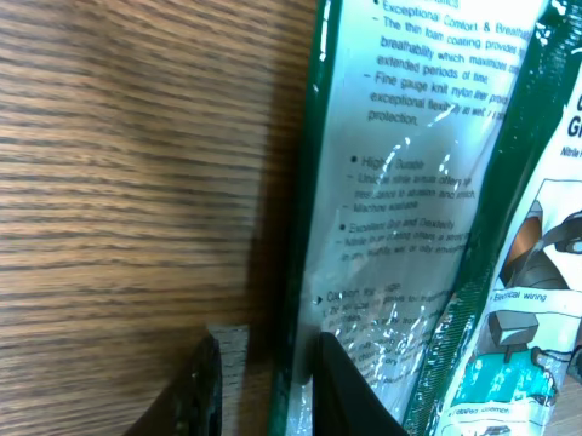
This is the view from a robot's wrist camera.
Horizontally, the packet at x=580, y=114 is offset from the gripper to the right.
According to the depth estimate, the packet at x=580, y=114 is 114 millimeters from the camera.
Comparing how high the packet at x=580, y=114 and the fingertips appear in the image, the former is higher.
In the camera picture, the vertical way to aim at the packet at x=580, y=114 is up.
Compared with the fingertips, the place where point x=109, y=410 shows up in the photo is lower.
